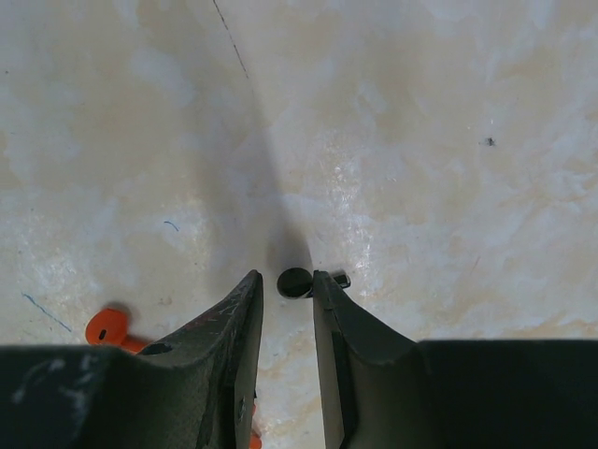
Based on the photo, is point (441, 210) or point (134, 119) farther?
point (441, 210)

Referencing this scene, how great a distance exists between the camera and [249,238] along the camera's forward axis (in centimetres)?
15.6

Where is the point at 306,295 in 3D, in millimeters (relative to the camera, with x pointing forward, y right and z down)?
(164, 3, 30)

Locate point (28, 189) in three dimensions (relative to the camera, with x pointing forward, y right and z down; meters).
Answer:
(0.140, -0.105, -0.015)

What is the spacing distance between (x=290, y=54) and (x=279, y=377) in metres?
0.14

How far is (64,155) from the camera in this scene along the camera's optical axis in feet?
0.46

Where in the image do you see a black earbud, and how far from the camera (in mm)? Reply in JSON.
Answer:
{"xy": [295, 282], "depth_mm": 162}

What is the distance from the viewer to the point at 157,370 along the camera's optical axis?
4.1 centimetres

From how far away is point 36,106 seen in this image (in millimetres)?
133

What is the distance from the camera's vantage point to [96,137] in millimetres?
139

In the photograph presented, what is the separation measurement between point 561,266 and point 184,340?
185mm

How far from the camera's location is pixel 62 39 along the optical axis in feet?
0.42

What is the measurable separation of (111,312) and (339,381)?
0.12 m

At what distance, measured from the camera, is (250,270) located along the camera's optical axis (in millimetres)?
160

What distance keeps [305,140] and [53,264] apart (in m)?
0.12

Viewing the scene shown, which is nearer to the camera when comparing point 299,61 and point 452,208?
point 299,61

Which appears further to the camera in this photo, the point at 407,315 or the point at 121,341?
the point at 407,315

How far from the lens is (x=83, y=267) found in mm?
151
